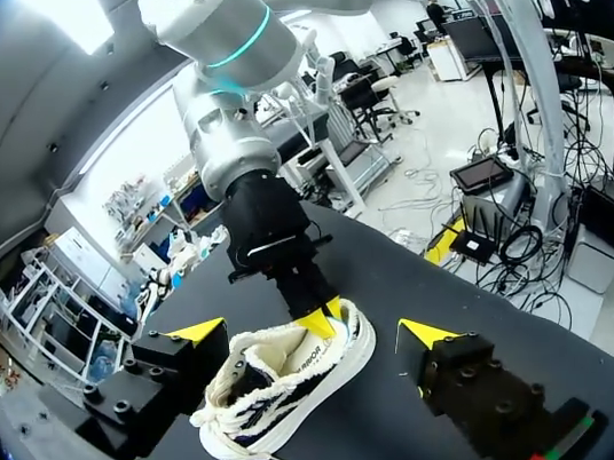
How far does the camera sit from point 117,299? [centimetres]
280
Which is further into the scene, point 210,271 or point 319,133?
point 319,133
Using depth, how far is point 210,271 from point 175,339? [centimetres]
58
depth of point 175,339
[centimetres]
7
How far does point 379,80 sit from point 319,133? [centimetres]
178
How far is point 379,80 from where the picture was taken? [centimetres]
238
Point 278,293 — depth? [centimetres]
39
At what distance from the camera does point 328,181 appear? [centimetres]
206
